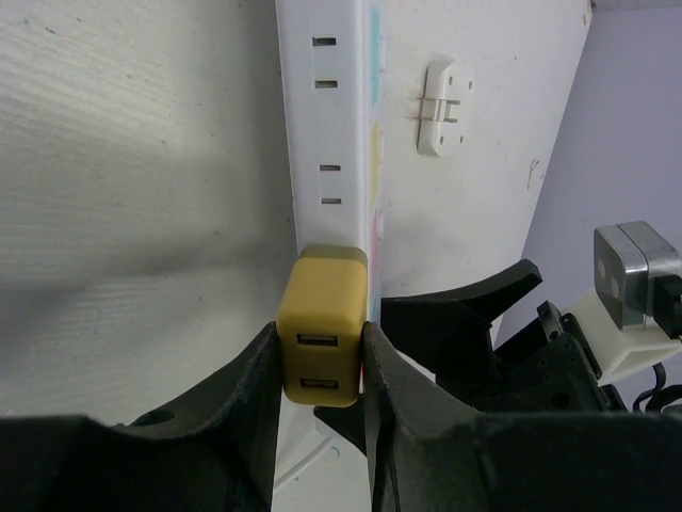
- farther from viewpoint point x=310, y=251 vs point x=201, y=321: point x=201, y=321
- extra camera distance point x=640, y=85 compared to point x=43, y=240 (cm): 51.9
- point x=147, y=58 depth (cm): 13.9
